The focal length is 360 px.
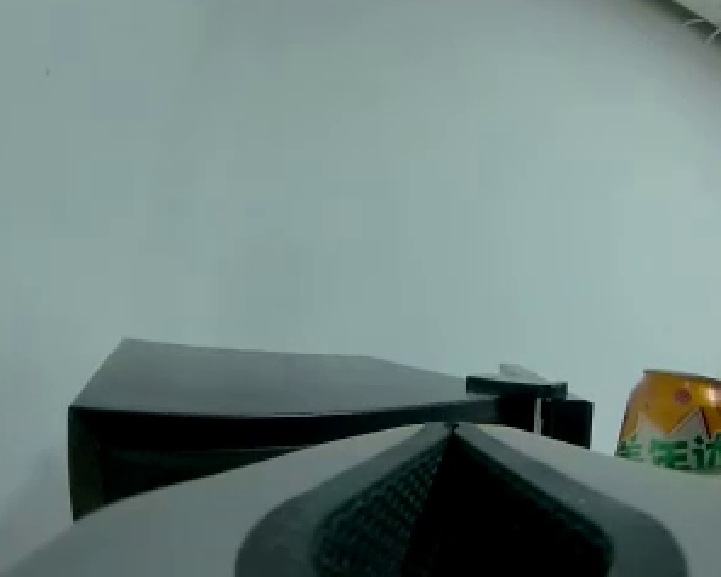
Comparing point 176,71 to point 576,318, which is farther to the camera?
point 576,318

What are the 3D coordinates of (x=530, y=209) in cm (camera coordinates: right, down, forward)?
(56.4, -25.9, 111.3)

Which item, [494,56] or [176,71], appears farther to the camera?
[494,56]

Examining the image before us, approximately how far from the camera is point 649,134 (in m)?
1.148

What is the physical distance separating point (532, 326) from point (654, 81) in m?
1.323

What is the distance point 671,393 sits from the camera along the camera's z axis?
0.148m

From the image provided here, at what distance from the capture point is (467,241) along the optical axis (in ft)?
3.614

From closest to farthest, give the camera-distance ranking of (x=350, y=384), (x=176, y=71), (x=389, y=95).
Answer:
(x=350, y=384) < (x=176, y=71) < (x=389, y=95)

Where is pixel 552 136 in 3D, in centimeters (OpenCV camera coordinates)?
(68.2, -54.7, 112.5)

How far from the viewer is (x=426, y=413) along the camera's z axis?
300 mm

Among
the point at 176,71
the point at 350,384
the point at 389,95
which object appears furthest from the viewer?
the point at 389,95

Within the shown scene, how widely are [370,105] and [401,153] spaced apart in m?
0.196

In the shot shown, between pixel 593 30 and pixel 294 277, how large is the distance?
1624mm

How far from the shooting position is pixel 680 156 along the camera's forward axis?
45.40 inches

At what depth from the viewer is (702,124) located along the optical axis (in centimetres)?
116.5

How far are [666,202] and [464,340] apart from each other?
105.3cm

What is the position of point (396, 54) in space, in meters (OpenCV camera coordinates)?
(0.098, -0.806, 1.109)

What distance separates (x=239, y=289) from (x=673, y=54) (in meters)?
2.211

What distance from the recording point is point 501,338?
3.605ft

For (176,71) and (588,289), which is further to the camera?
(588,289)

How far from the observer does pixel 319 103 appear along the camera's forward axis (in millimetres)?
1082

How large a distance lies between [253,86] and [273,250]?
1.743 feet

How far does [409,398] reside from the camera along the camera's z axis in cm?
32.2
